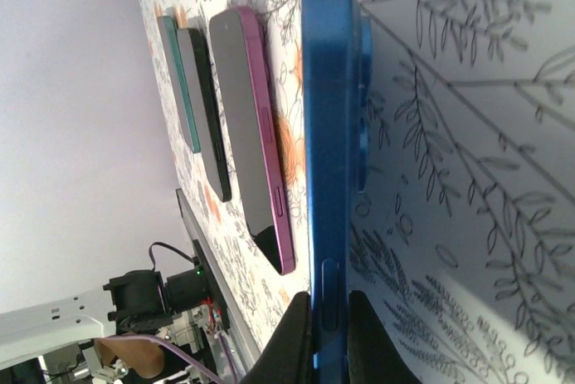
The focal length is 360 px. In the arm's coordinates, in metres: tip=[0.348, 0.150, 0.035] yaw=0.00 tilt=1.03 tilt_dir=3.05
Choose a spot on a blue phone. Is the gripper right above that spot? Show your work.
Blue phone: at (337, 39)
Where the gripper would land: (419, 280)
Offset right in the image ≈ 0.020 m (measured in the arm's xy plane; from this camera angle, the point appears left of the landing spot)
Offset up in the image ≈ 0.067 m
Image right, in the arm's axes = (cos(yaw), sin(yaw)) = (cos(0.00), sin(0.00)) = (1.000, 0.000)
Image up, in the arm's axes = (-sin(yaw), cos(yaw)) = (0.000, 1.000)
Move = offset right × image right + offset up × image up = 0.020 × (1.000, 0.000) + 0.067 × (0.000, 1.000) = (0.020, 0.067) m
New position = tip + move = (0.348, 0.150) + (0.020, 0.067) = (0.368, 0.217) m
Distance to move = √(0.020² + 0.067²) = 0.070 m
Lined up (within 0.02 m)? 0.070 ≥ 0.02, so no
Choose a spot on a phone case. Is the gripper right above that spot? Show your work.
Phone case: at (190, 38)
Where the gripper would land: (419, 280)
Offset right in the image ≈ -0.232 m
Offset up in the image ≈ 0.079 m
Image right, in the arm's axes = (cos(yaw), sin(yaw)) = (cos(0.00), sin(0.00)) = (1.000, 0.000)
Image up, in the arm's axes = (-sin(yaw), cos(yaw)) = (0.000, 1.000)
Move = offset right × image right + offset up × image up = -0.232 × (1.000, 0.000) + 0.079 × (0.000, 1.000) = (-0.232, 0.079) m
New position = tip + move = (0.348, 0.150) + (-0.232, 0.079) = (0.116, 0.229) m
Distance to move = √((-0.232)² + 0.079²) = 0.245 m
Lined up (within 0.02 m)? 0.245 ≥ 0.02, so no
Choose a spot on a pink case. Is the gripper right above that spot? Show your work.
Pink case: at (249, 20)
Where the gripper would land: (419, 280)
Offset right in the image ≈ -0.104 m
Offset up in the image ≈ 0.080 m
Image right, in the arm's axes = (cos(yaw), sin(yaw)) = (cos(0.00), sin(0.00)) = (1.000, 0.000)
Image up, in the arm's axes = (-sin(yaw), cos(yaw)) = (0.000, 1.000)
Move = offset right × image right + offset up × image up = -0.104 × (1.000, 0.000) + 0.080 × (0.000, 1.000) = (-0.104, 0.080) m
New position = tip + move = (0.348, 0.150) + (-0.104, 0.080) = (0.244, 0.230) m
Distance to move = √((-0.104)² + 0.080²) = 0.131 m
Lined up (within 0.02 m)? 0.131 ≥ 0.02, so no
